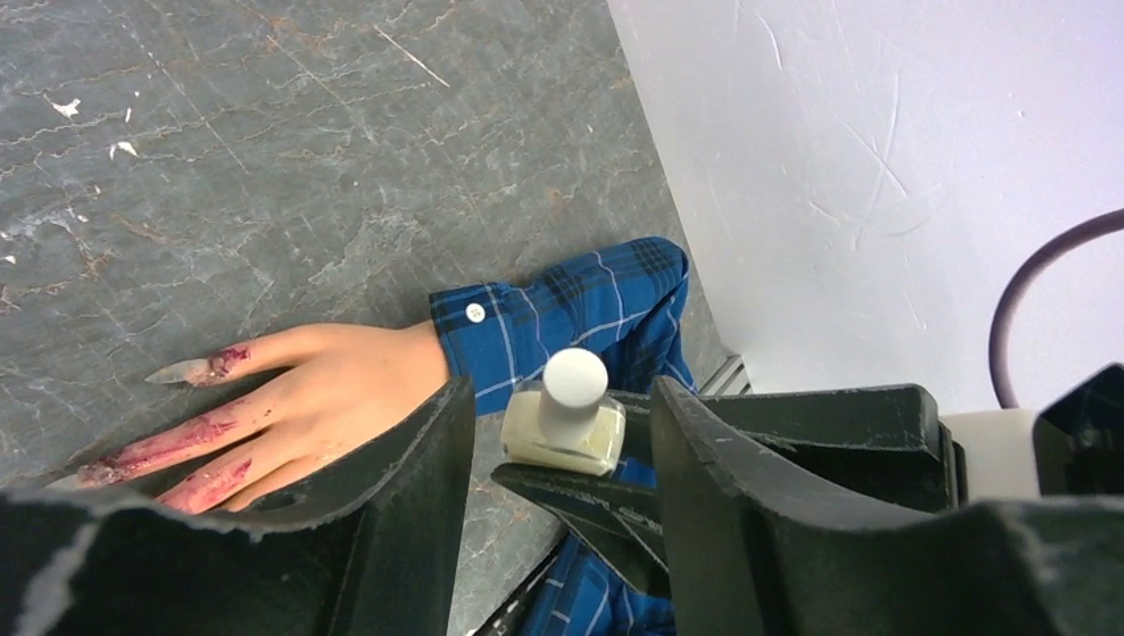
How wide is the white cap at [575, 376], for grasping purposes? (in mm)
The white cap at [575, 376]: about 16 millimeters.

Let's figure out how wide the bottle at [563, 420] is. (in mm)
Around 34 millimeters, I'd say.

How far do you reckon the white cap at [575, 376] is from the bottle at [563, 420]? (in mm)
About 19 millimeters, straight-line.

